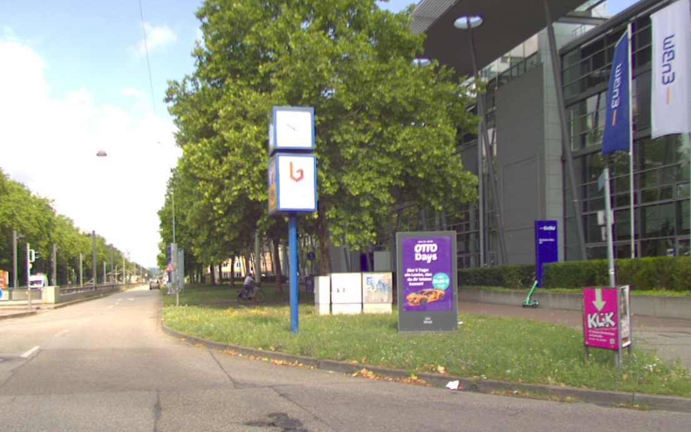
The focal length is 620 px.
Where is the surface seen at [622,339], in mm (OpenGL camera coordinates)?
(5896, -2589, -13723)

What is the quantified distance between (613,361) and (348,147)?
23.2 ft

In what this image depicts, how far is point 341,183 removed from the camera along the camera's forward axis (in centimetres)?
1365

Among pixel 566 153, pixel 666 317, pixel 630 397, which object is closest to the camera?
pixel 630 397

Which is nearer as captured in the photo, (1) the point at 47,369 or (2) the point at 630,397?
(2) the point at 630,397

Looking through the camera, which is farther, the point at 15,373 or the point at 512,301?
the point at 512,301

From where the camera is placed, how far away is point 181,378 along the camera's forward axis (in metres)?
9.72

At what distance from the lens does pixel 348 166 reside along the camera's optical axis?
13.7 metres

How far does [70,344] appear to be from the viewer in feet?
53.2

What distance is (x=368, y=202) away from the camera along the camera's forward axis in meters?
13.8

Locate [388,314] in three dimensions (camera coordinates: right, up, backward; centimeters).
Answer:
(150, -341, -2198)

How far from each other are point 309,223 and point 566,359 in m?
19.6

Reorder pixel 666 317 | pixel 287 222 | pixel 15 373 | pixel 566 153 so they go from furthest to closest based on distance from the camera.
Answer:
1. pixel 566 153
2. pixel 287 222
3. pixel 666 317
4. pixel 15 373

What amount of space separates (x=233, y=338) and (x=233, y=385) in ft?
19.7

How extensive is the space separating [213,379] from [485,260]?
692 cm

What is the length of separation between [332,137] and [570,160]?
114 feet

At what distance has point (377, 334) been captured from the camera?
15.1 metres

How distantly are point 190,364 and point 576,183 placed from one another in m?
38.1

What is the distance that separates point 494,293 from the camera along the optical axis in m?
13.9

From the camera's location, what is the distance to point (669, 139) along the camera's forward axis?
24.2 m

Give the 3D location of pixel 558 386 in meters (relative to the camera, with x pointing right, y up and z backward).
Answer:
(2.85, -2.24, -8.48)

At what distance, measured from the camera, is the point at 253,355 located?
1316cm

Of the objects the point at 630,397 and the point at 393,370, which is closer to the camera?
the point at 630,397
